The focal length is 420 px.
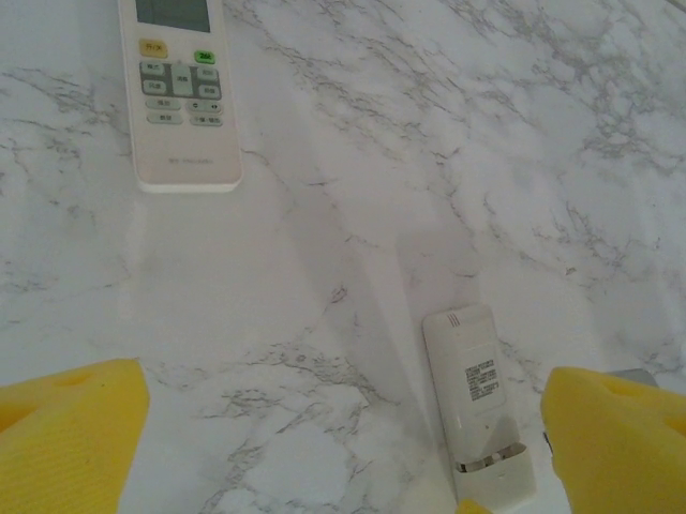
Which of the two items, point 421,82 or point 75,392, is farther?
point 421,82

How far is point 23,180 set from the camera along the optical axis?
19.6 centimetres

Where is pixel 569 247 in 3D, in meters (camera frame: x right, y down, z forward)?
(0.201, -0.006, 0.367)

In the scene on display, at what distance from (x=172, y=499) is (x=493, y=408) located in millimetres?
196

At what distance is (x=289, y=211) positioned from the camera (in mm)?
254

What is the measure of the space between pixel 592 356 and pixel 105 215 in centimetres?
37.7

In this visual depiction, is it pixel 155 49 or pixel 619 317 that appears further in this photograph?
pixel 619 317

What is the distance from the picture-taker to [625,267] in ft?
1.313

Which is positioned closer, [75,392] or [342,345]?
[75,392]

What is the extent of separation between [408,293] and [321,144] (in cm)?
11.5

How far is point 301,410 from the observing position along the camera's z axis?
0.235 meters

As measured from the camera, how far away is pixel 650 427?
66 millimetres

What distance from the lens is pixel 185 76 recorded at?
22.2 cm

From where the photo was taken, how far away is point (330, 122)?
0.280 m

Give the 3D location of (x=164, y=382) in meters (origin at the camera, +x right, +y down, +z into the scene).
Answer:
(-0.088, 0.063, 0.207)

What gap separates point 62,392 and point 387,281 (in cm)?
21.7

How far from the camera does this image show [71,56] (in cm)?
21.5

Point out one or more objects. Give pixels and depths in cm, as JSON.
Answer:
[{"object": "white handset", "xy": [178, 95], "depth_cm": 21.9}]
